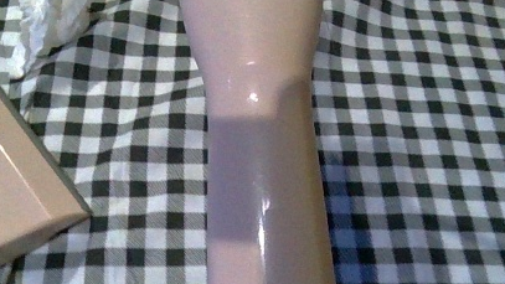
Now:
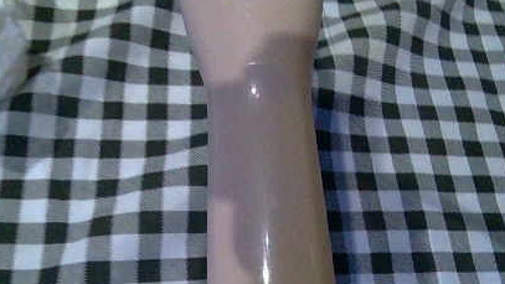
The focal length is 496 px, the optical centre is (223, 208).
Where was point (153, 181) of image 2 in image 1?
[179, 95]
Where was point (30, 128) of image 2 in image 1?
[91, 59]
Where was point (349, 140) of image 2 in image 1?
[328, 73]
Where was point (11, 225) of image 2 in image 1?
[78, 124]
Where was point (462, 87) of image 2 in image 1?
[423, 37]
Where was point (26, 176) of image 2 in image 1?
[88, 93]
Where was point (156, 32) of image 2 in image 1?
out of view
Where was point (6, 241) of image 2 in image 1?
[74, 134]
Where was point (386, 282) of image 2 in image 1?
[352, 171]
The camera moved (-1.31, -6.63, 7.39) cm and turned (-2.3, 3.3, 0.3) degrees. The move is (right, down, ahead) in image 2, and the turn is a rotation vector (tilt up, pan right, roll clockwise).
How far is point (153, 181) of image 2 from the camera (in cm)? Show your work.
Same point in image 1: (179, 95)
Lens distortion: small
With the camera's turn undone = (179, 95) rotated by (2.3, -3.3, -0.3) degrees = (149, 73)
Parallax in y = 73 - 181 = -108 px
Pixels from centre = 73 - 208 = -135 px
Depth = (focal length · move down - pixels from centre · move ahead) / parallax = (496 · (-6.63) - (-135) · 7.39) / (-108) = (-3288.48 - (-997.65)) / (-108) = -2290.83 / (-108) = 21.2 cm
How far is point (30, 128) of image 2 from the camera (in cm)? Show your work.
Same point in image 1: (91, 59)
Lens distortion: small
With the camera's turn undone = (91, 59) rotated by (2.3, -3.3, -0.3) degrees = (57, 35)
Parallax in y = 35 - 128 = -93 px
Pixels from centre = 35 - 208 = -173 px
Depth = (focal length · move down - pixels from centre · move ahead) / parallax = (496 · (-6.63) - (-173) · 7.39) / (-93) = (-3288.48 - (-1278.47)) / (-93) = -2010.01 / (-93) = 21.6 cm
